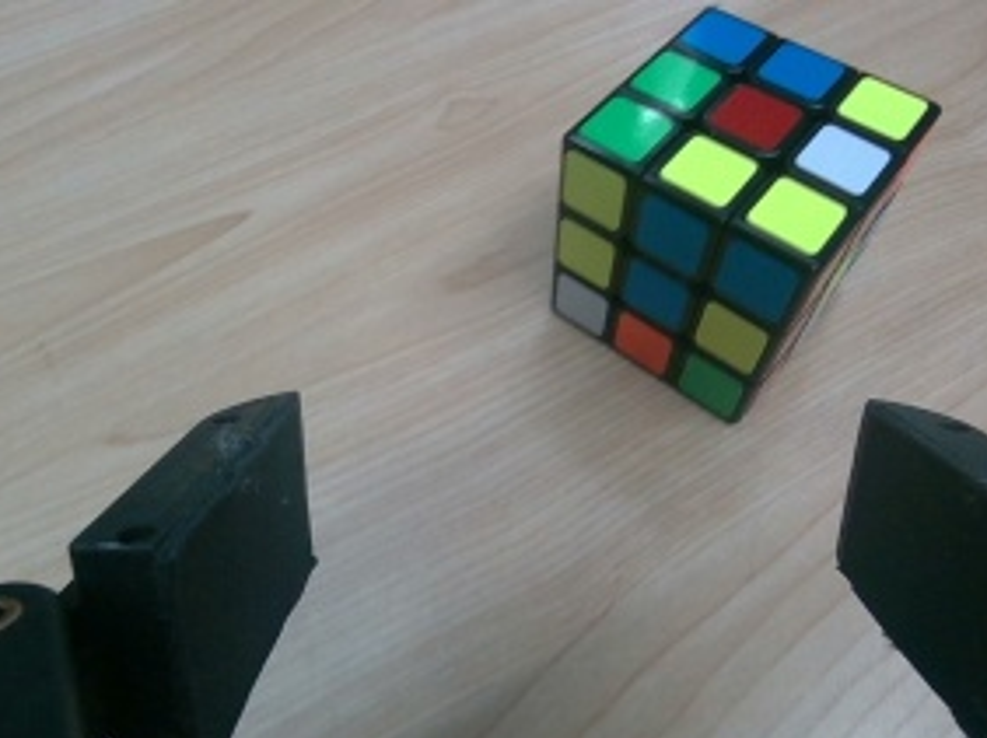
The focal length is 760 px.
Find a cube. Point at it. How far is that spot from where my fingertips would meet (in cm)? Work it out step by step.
Where the fingertips would meet: pixel (572, 471), depth ≈ 11.4 cm
Cube: pixel (743, 208), depth ≈ 13.9 cm
Ahead = object depth − fingertip depth = 13.9 − 11.4 = 2.5 cm
Right of the fingertips ≈ 3.4 cm
Down from the fingertips ≈ -4.7 cm
Straight-line distance = √(ahead² + right² + down²) = √(2.5² + 3.4² + (-4.7)²) = 6.3 cm
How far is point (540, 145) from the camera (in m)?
0.228
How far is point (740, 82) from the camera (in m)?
0.156
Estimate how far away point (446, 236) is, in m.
0.211
